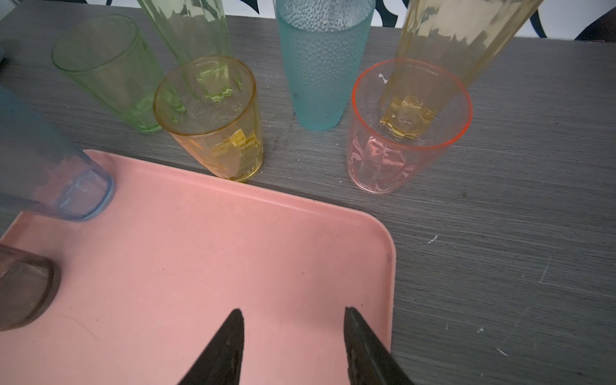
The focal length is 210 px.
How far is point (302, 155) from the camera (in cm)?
25.2
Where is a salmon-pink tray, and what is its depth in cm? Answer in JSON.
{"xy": [197, 245], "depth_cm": 21.5}
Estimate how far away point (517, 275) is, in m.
0.188
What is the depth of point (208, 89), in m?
0.207
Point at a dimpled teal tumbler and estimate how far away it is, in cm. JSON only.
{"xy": [317, 63], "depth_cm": 17.9}
